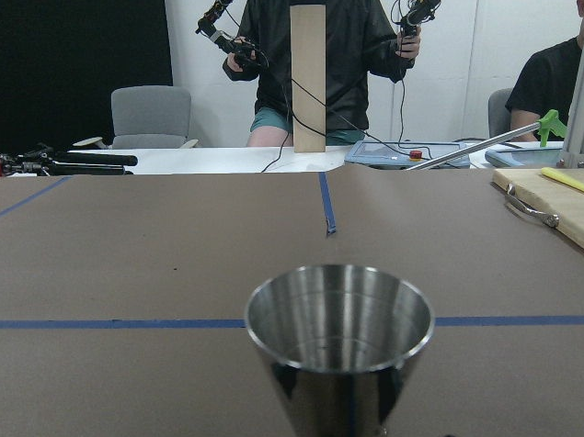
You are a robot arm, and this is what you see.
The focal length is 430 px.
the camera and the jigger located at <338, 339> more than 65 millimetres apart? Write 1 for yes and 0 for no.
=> 1
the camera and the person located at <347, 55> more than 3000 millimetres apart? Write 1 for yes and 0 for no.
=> 0
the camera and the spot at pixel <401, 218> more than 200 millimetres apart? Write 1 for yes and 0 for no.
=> 1
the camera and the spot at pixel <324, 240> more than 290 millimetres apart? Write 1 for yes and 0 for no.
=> 1
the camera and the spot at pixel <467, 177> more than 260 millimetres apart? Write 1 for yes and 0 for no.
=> 1
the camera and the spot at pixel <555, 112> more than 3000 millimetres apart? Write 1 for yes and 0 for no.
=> 0
